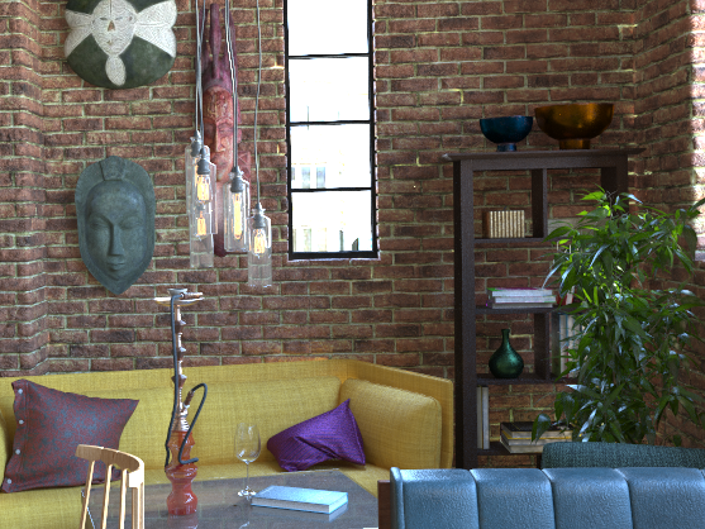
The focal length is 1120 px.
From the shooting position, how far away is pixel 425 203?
5.13 m

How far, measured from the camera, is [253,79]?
16.6ft

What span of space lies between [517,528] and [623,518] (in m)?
0.24

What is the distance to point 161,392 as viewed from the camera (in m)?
4.75

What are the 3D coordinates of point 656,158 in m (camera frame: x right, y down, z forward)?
(1.27, -0.45, 4.89)

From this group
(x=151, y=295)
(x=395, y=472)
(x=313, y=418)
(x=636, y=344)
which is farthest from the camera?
(x=151, y=295)

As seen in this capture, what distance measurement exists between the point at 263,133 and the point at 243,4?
1.95 ft

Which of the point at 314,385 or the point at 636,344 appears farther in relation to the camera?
the point at 314,385

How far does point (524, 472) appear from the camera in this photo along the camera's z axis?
270 cm

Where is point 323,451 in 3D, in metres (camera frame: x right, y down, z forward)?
(-0.12, 0.76, 4.58)

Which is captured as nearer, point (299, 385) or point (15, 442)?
point (15, 442)

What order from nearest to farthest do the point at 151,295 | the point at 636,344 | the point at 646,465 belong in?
1. the point at 646,465
2. the point at 636,344
3. the point at 151,295

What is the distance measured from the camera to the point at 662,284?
4.88 metres

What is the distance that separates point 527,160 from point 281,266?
3.87 ft

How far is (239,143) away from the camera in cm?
503

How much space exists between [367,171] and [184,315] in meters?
1.08

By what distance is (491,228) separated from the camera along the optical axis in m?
4.83

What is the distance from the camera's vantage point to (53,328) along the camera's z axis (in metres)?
5.06

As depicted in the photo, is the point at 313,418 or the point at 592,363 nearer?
the point at 592,363

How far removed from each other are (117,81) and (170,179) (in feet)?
1.66

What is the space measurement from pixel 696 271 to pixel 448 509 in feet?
7.33

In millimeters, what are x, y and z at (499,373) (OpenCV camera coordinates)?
(618, 466, 4896)

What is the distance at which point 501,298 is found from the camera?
4.87 metres
